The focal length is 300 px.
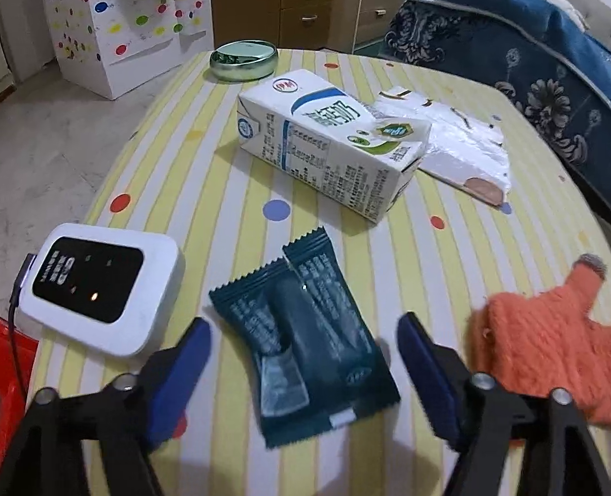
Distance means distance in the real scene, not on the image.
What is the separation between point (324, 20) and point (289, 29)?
0.249 meters

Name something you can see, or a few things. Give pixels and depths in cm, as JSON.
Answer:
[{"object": "green round tin", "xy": [244, 59], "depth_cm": 24.3}, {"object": "crumpled white bag", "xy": [464, 145], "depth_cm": 20.5}, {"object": "milk carton", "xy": [329, 142], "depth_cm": 14.3}, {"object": "orange knit glove", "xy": [551, 349], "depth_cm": 10.1}, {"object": "dark teal wrapper", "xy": [304, 337], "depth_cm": 10.9}, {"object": "bench", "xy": [403, 268], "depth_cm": 15.0}]

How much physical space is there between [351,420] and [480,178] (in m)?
0.182

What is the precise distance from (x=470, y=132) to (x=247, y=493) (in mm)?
283

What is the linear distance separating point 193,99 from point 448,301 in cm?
25.0

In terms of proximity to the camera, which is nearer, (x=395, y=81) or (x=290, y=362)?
(x=290, y=362)

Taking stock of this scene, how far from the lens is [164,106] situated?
0.227 meters

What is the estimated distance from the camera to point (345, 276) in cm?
14.5

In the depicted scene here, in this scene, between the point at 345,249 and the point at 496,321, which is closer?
the point at 496,321

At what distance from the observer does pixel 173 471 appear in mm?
87

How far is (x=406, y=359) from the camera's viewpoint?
0.340ft

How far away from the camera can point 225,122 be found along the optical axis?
0.691ft

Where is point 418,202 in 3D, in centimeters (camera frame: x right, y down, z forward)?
(7.0, -2.8, 17.8)

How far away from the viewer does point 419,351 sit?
0.092 m

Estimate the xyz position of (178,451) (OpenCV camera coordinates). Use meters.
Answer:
(-0.050, 0.081, 0.092)

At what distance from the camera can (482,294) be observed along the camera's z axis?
0.471 feet

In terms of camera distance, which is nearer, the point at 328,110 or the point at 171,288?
the point at 171,288

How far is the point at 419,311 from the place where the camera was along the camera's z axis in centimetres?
13.6
